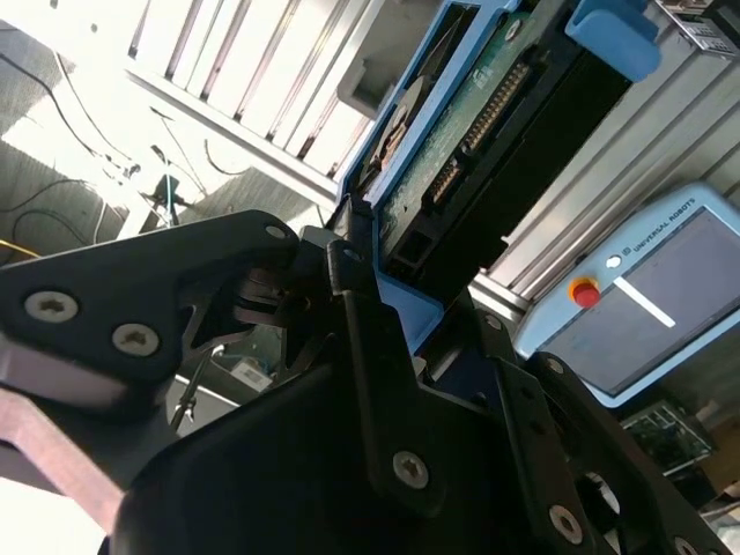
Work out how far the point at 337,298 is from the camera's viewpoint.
~0.098 metres

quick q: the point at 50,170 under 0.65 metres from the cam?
No

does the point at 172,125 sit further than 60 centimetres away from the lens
Yes

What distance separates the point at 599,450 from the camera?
~0.101 metres

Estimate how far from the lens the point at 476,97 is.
~0.123 metres

